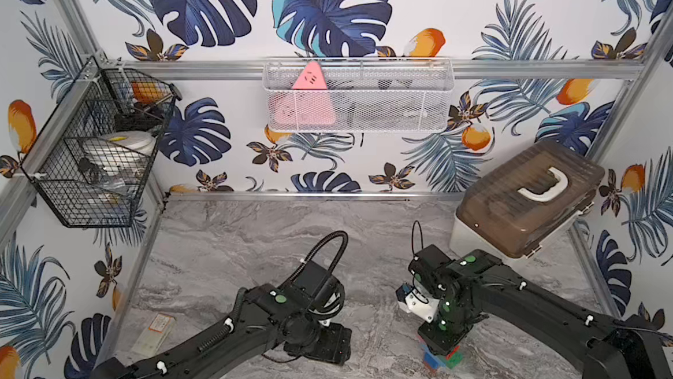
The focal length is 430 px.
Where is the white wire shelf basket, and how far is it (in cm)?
(370, 94), 103.5 cm
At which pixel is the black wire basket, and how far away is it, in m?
(91, 165), 0.840 m
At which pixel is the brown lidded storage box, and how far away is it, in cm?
(526, 203), 92.7 cm
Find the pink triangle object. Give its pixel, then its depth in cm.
(302, 105), 89.9 cm
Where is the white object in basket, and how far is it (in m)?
(122, 154), 0.817 m
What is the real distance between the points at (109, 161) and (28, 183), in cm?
15.1
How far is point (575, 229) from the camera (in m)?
1.223
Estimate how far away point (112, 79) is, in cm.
94.3
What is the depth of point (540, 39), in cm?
92.2
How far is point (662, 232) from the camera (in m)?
0.915
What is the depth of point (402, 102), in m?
0.966
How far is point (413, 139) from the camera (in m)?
1.137
